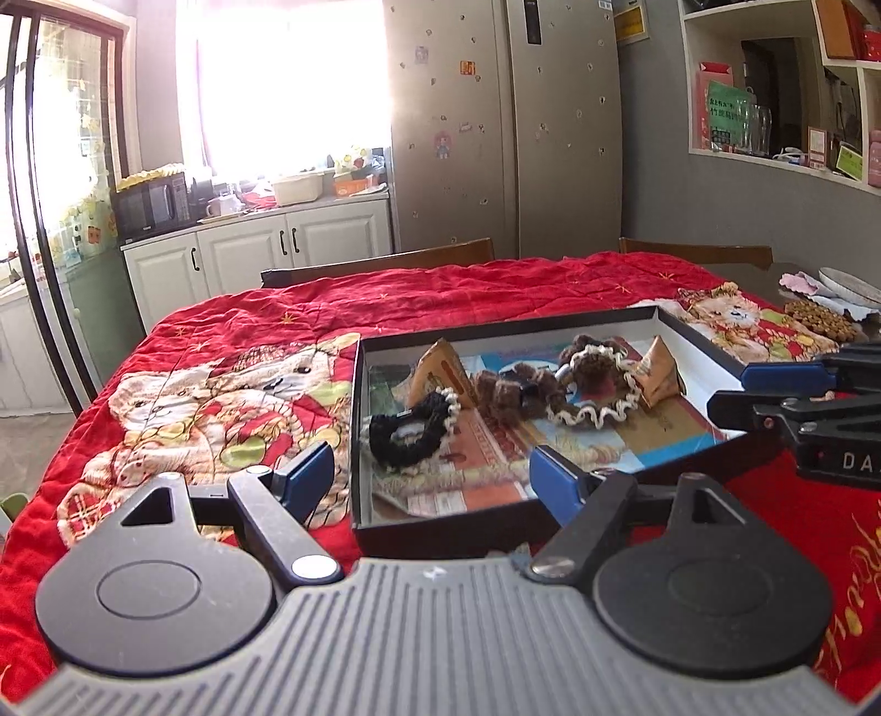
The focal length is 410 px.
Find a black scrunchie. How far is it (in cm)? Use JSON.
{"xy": [392, 453], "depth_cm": 25.9}
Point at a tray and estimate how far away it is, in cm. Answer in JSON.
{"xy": [723, 453], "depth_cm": 20.7}
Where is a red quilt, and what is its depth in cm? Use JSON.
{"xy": [616, 282], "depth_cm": 57.9}
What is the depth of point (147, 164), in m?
1.696
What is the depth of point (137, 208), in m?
1.506
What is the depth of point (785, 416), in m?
0.124
